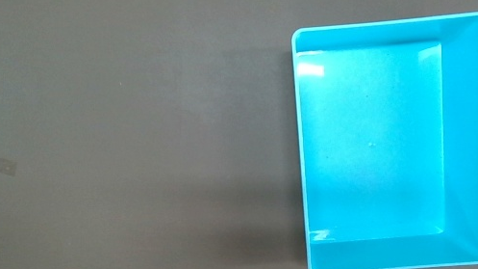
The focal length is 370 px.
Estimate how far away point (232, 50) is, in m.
0.555
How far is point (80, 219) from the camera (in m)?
0.590
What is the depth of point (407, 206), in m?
0.578
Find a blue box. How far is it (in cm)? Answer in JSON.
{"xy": [393, 103], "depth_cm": 56.0}
